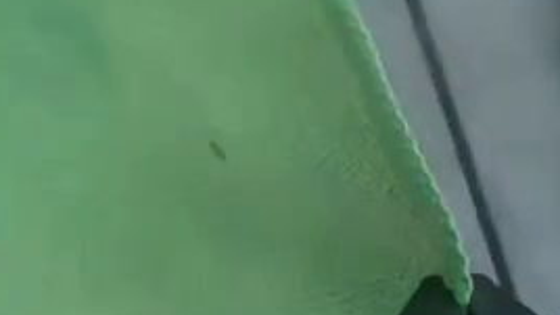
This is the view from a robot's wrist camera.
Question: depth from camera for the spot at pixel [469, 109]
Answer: 2.05 metres.

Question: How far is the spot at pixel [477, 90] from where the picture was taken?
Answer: Close to 2.11 metres.

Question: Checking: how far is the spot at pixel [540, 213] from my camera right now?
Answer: 2.14 metres from the camera.

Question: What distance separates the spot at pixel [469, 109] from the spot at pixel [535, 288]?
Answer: It comes to 0.60 metres.

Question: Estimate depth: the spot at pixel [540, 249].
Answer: I'd estimate 2.08 metres.

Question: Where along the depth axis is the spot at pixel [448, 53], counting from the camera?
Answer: The spot at pixel [448, 53] sits about 2.07 metres away.

